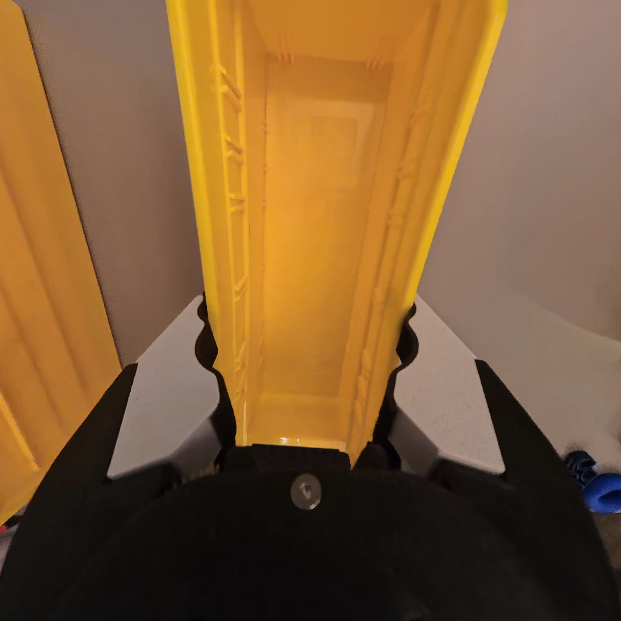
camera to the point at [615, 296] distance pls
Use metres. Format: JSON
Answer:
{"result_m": 0.23}
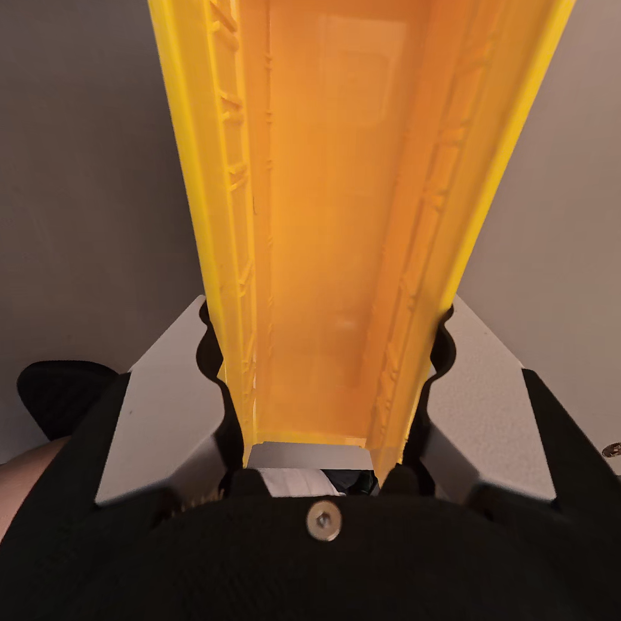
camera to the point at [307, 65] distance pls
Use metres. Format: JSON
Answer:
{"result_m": 0.16}
